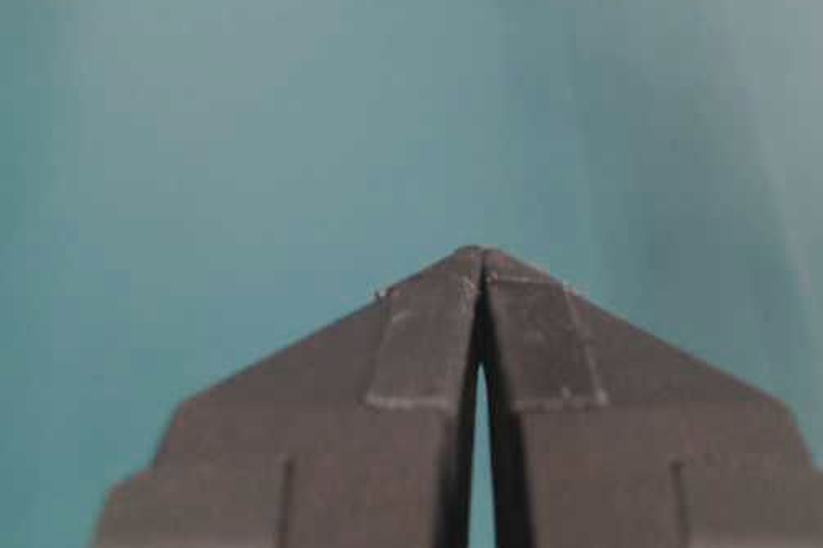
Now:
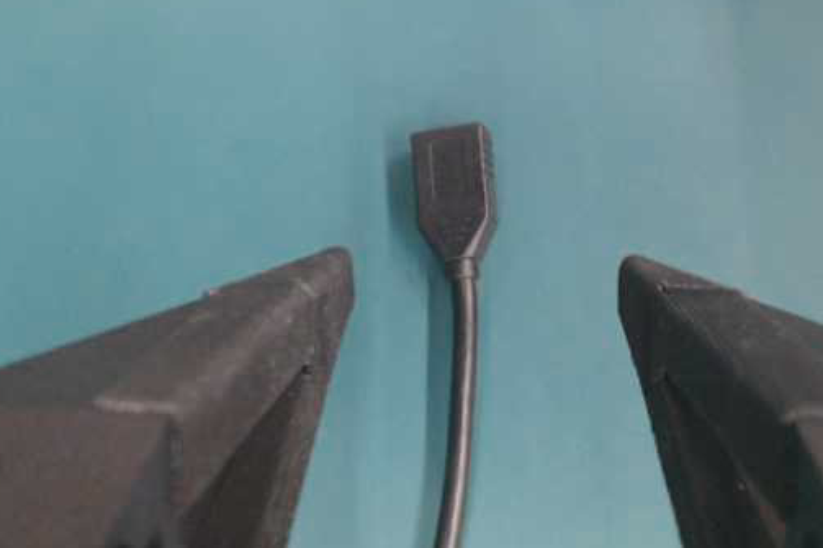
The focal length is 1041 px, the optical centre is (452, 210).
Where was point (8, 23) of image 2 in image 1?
[119, 281]
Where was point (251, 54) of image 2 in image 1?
[286, 297]
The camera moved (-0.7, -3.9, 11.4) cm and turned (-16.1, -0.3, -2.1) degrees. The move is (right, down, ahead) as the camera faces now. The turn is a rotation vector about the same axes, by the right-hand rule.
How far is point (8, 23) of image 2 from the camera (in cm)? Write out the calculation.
Same point in image 1: (119, 281)
Lens distortion: small
With the camera's turn undone = (119, 281) rotated by (16.1, 0.3, 2.1) degrees = (121, -27)
Parallax in x = 121 - 8 = 113 px
Pixels from centre = 121 - 452 = -331 px
Depth = (focal length * move right - pixels from centre * move ahead) / parallax = (1041 * (-0.7) - (-331) * 11.4) / 113 = (-728.7 - (-3773.4)) / 113 = 3044.7 / 113 = 26.9 cm
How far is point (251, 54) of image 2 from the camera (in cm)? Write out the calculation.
Same point in image 1: (286, 297)
Lens distortion: small
With the camera's turn undone = (286, 297) rotated by (16.1, 0.3, 2.1) degrees = (291, -5)
Parallax in y = -5 - 54 = -59 px
Pixels from centre = -5 - 210 = -215 px
Depth = (focal length * move down - pixels from centre * move ahead) / parallax = (1041 * (-3.9) - (-215) * 11.4) / (-59) = (-4059.9 - (-2451)) / (-59) = -1608.9 / (-59) = 27.3 cm
